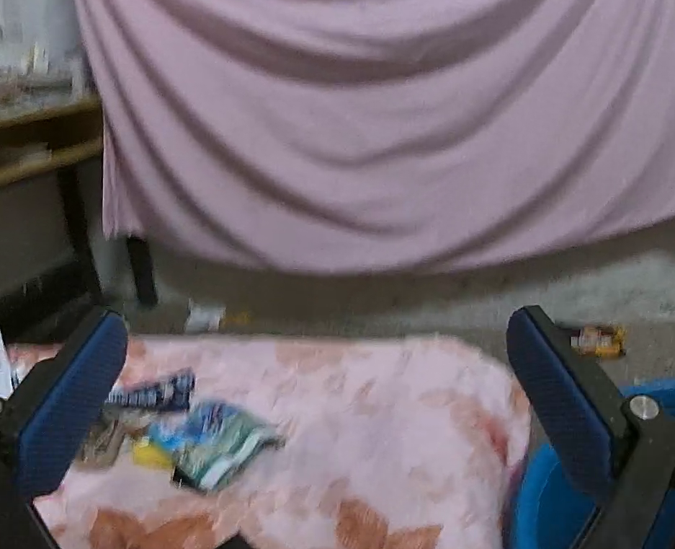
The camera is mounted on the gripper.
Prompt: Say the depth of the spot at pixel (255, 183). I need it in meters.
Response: The spot at pixel (255, 183) sits about 1.047 meters away.

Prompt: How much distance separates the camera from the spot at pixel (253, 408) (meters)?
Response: Roughly 0.305 meters from the viewpoint.

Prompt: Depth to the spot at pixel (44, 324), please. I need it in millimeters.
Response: Approximately 1248 millimeters.

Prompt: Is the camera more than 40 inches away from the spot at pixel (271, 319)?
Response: yes

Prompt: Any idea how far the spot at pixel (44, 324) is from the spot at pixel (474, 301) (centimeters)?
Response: About 134.5 centimeters apart.

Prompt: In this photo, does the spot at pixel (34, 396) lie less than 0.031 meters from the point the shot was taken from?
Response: no

